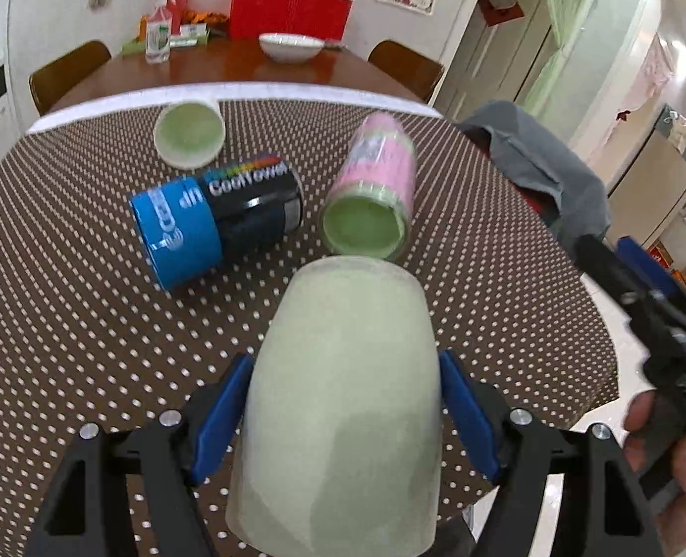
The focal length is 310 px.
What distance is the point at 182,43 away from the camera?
0.613 m

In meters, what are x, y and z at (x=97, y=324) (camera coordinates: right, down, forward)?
(-0.168, 0.031, 0.157)

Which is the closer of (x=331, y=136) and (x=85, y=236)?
(x=85, y=236)

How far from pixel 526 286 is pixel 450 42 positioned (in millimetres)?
1492

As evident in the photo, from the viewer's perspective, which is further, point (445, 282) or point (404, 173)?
point (445, 282)

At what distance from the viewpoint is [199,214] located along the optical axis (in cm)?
15.6

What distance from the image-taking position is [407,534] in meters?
0.062

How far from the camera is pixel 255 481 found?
0.240ft

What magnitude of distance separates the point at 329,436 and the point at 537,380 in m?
0.231

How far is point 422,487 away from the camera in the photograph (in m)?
0.073

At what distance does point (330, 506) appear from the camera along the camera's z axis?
63mm

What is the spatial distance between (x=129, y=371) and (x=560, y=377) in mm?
348

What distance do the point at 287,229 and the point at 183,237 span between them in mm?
73

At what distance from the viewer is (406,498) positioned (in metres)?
0.068

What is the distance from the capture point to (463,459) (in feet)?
0.539

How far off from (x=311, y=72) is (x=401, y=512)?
73.7 centimetres

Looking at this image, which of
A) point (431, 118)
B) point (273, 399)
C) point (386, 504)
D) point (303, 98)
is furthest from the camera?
point (431, 118)

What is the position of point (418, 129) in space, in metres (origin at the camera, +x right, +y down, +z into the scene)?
(0.129, -0.255, 0.469)

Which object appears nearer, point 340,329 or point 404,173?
point 340,329

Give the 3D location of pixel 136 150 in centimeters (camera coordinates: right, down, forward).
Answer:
(-24.1, -14.9, 27.2)

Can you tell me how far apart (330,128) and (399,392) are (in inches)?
15.32

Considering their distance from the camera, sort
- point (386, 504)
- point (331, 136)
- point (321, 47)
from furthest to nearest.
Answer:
point (321, 47)
point (331, 136)
point (386, 504)

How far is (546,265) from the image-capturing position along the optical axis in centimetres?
32.5
